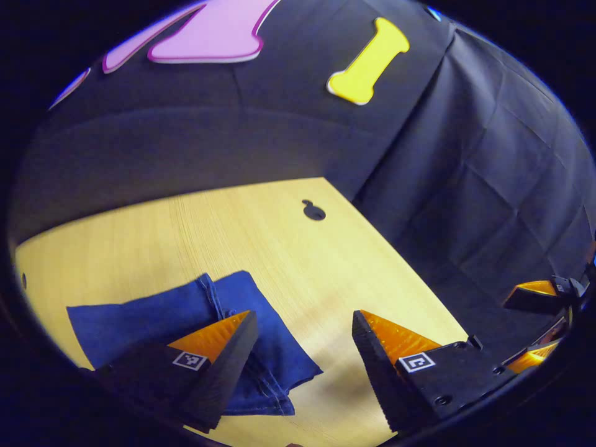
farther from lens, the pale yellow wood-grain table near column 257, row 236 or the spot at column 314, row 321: the pale yellow wood-grain table near column 257, row 236
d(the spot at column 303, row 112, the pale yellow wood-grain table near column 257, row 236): 286 millimeters
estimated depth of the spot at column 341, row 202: 541 millimeters
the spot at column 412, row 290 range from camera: 385 millimeters
